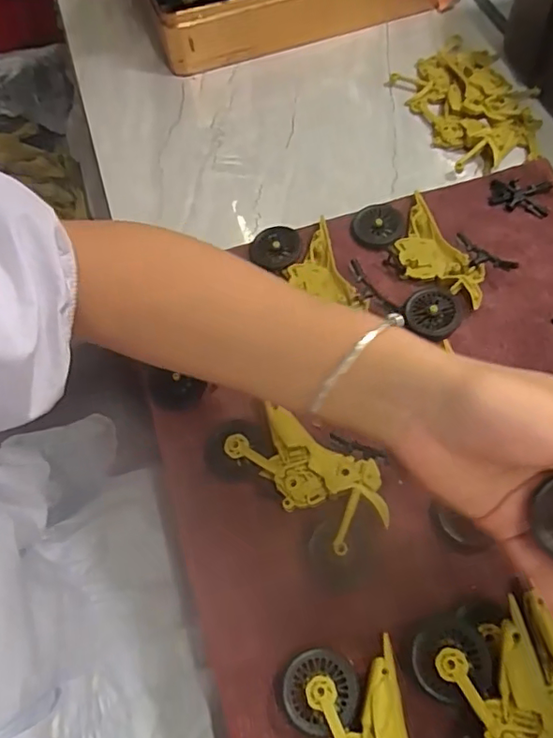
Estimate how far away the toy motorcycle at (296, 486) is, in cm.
32.1
